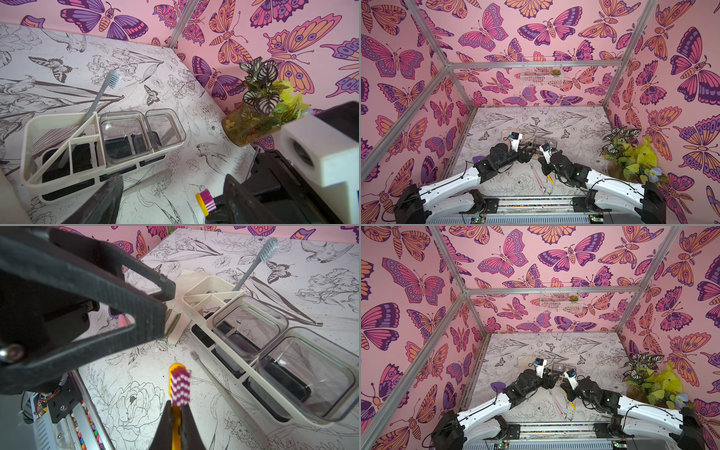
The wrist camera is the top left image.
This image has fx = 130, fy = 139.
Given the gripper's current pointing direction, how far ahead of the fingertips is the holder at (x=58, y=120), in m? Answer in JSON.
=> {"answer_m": 0.082}
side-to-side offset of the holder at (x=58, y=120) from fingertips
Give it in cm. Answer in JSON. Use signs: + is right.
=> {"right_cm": -15.5}
